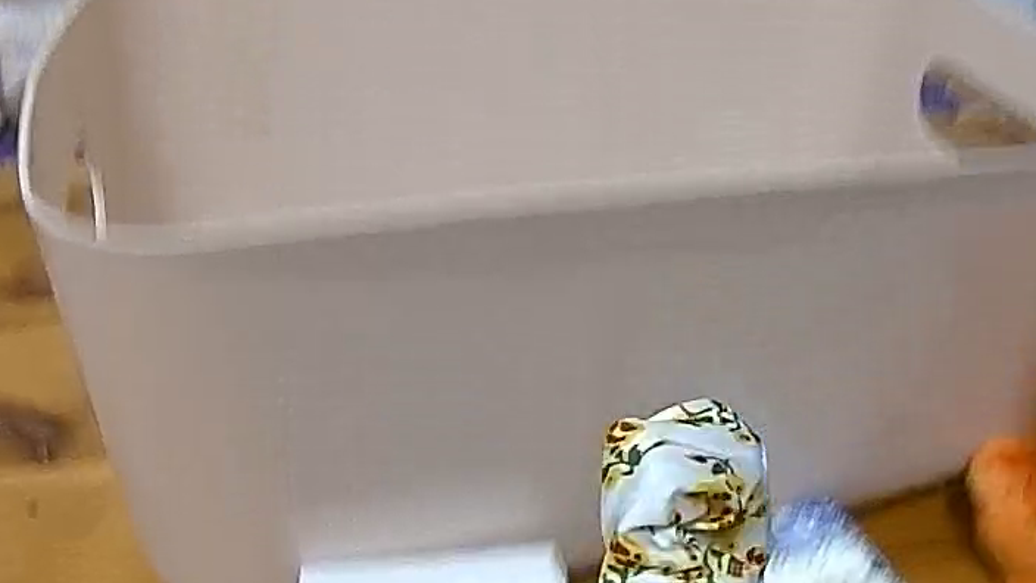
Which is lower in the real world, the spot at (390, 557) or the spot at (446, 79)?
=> the spot at (390, 557)
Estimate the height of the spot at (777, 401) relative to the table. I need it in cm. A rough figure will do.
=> ~6 cm
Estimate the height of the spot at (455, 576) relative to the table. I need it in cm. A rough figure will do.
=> ~3 cm
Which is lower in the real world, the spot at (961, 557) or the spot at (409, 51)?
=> the spot at (961, 557)
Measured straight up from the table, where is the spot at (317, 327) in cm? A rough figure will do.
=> ~10 cm
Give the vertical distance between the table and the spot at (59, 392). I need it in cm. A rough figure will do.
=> ~0 cm
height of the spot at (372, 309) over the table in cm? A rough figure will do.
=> ~10 cm
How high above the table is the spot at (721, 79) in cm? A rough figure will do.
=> ~6 cm
